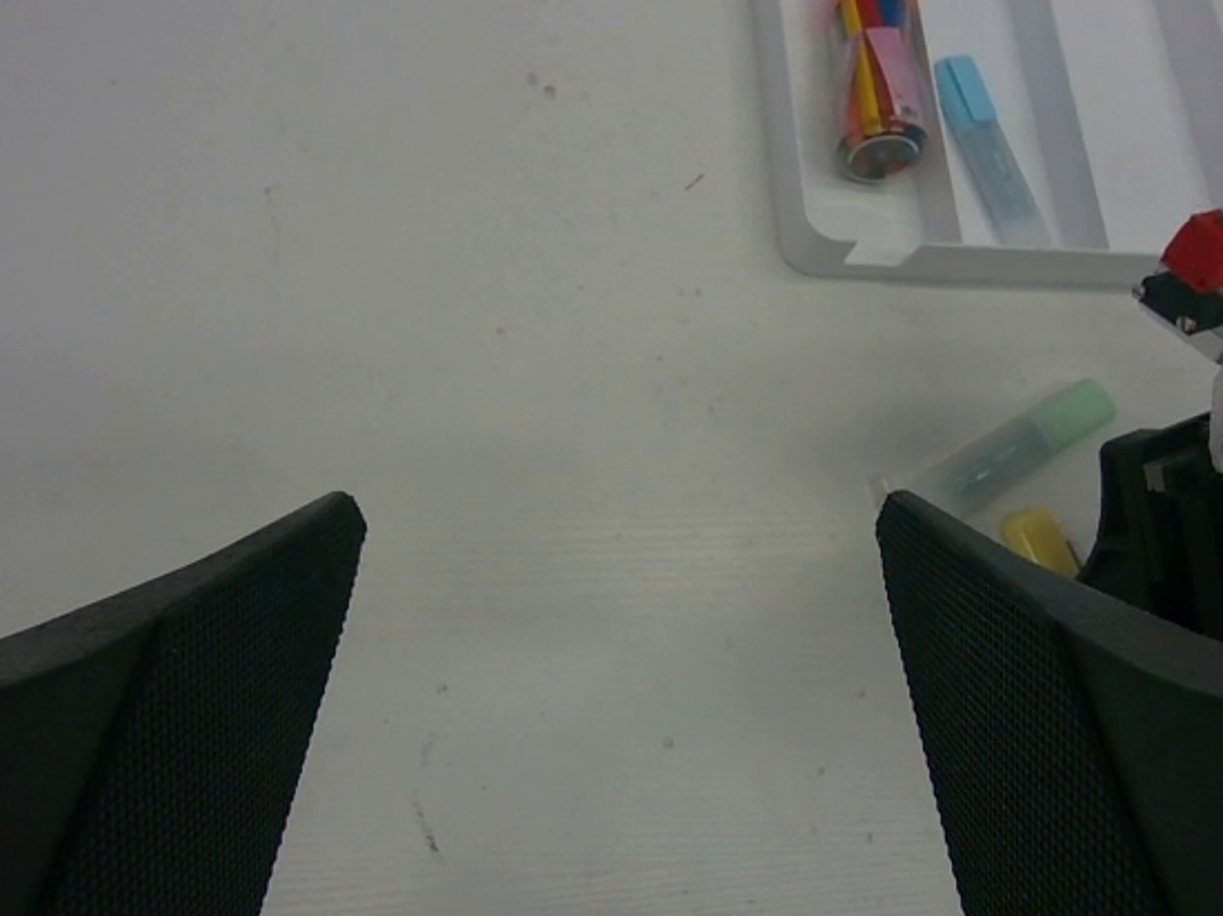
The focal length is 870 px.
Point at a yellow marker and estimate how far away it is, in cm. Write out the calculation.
Location: (1030, 532)
Edge pixels: (1008, 520), (1073, 552)
Size in the image = sqrt((1073 - 1008)^2 + (552 - 520)^2) = 72 px
Actual size ≈ 3.3 cm
Distance = focal length * actual size / size in the image = 870 * 3.3 / 72 = 39.9 cm
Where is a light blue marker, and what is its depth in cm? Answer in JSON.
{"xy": [966, 105], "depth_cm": 45.5}
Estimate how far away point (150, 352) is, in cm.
35.7
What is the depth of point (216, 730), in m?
0.104
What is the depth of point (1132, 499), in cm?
29.0
